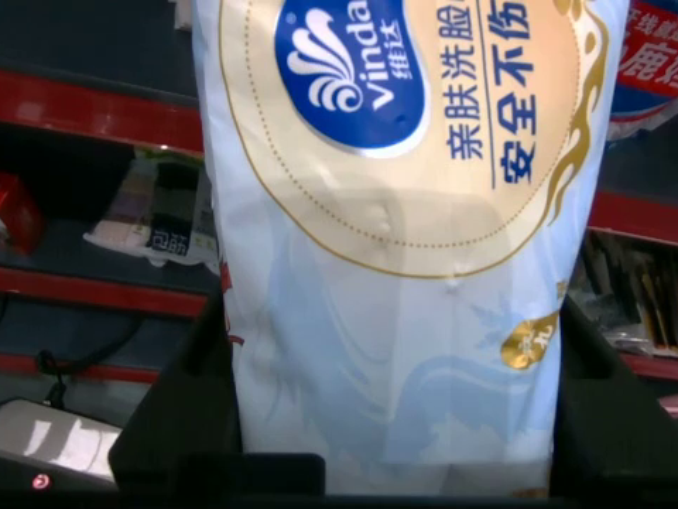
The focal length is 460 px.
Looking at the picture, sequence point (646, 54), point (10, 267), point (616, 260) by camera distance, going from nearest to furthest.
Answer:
point (646, 54) < point (10, 267) < point (616, 260)

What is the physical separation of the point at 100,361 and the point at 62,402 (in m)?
0.111

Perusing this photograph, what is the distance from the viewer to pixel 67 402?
1.008 metres

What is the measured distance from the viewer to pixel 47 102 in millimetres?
366

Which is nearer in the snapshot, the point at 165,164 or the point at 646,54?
the point at 646,54

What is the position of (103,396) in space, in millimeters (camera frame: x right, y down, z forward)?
(-529, 320, 1035)

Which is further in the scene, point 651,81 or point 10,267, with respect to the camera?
point 10,267

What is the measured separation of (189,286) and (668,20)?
0.666m

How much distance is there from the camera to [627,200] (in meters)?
0.445

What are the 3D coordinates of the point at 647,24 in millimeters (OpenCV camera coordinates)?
(238, -178, 353)

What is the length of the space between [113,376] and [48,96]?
0.834 m

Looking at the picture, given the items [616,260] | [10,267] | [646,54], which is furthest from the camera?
[616,260]

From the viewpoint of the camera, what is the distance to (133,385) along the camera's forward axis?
41.57 inches

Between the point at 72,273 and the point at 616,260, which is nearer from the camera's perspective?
the point at 72,273

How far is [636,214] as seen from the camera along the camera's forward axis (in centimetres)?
45.4

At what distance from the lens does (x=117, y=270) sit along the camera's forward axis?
2.378ft

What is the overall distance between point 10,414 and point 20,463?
92 mm

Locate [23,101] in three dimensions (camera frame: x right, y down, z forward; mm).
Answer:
(-251, -122, 365)

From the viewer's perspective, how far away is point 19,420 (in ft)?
2.771

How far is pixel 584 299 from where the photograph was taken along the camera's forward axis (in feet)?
2.714

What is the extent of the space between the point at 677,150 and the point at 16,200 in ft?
2.692

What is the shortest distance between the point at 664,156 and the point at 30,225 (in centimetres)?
82.8

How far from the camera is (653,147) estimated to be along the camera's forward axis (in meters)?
0.477
